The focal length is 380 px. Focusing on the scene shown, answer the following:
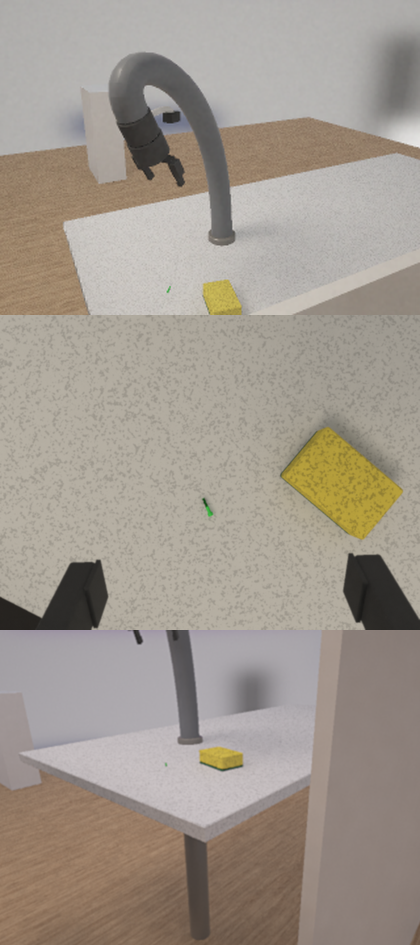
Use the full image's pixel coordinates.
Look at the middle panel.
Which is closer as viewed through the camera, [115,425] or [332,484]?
[332,484]

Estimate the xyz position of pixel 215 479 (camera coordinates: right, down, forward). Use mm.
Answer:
(6, 8, 434)

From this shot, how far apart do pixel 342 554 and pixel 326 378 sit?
7.90 inches

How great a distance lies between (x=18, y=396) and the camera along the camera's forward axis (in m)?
0.43

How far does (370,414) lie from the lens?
0.44 meters

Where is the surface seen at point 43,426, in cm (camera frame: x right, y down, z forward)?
(-18.8, -5.1, 43.2)

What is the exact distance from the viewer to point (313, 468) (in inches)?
15.68

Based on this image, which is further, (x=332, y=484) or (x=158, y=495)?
(x=158, y=495)

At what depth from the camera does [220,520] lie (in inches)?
17.08

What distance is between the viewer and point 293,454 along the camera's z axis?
435 mm

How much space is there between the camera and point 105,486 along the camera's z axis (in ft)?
1.42

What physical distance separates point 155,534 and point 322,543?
0.19m

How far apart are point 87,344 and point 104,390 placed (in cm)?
5.6

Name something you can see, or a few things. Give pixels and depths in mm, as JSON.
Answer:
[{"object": "bolt", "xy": [207, 507], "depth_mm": 429}, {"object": "sponge", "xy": [341, 483], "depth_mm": 399}]

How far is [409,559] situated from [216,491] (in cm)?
23.2

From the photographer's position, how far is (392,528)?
17.18 inches

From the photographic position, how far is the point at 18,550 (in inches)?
16.96
